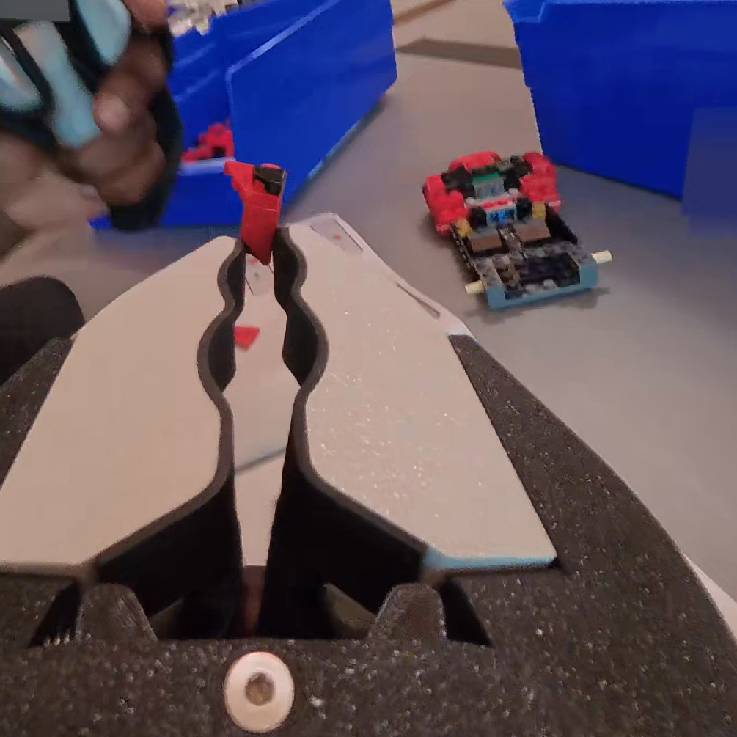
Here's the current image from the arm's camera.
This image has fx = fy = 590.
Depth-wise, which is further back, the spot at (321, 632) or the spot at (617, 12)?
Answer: spot at (617, 12)
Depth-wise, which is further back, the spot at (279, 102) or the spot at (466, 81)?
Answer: spot at (466, 81)
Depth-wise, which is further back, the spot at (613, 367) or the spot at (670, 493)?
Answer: spot at (613, 367)
